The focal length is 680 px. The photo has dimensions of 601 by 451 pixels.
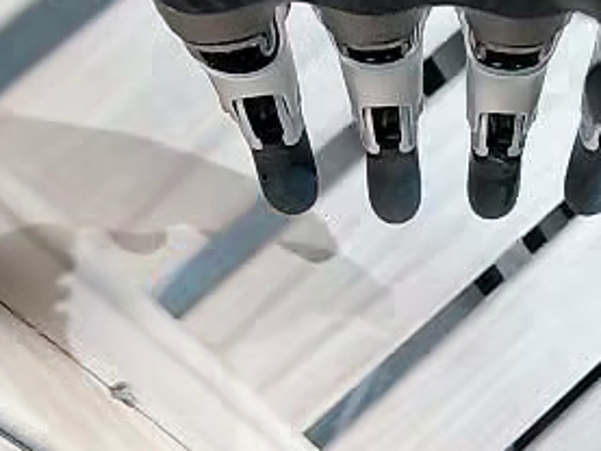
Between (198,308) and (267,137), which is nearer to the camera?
(267,137)

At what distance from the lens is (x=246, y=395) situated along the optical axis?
0.23m

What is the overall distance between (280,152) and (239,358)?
0.09 metres

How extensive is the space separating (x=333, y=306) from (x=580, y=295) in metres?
0.10

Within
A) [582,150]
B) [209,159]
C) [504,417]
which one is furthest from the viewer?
[504,417]

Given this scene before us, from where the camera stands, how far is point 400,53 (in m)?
0.14

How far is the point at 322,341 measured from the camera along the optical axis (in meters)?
0.24

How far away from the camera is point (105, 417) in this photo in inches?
6.61

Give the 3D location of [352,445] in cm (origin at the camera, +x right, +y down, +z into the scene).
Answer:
(1.8, 8.2, 24.7)

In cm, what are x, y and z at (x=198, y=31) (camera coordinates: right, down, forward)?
(-1.6, -3.1, 12.9)

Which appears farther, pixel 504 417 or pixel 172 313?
pixel 504 417

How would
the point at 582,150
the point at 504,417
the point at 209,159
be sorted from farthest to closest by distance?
the point at 504,417 > the point at 209,159 > the point at 582,150

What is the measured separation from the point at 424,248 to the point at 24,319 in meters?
0.12

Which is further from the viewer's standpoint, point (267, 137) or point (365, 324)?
point (365, 324)

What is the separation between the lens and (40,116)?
20.1 cm

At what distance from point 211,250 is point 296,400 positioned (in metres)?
0.06

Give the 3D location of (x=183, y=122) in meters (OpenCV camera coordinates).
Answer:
(-0.031, -0.027, 0.211)

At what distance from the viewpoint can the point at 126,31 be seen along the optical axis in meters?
0.20

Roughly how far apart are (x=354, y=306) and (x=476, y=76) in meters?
0.11

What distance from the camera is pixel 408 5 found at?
0.315 feet

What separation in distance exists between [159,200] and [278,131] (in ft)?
0.23

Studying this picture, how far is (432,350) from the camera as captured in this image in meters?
0.25

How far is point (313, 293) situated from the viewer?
0.23 metres
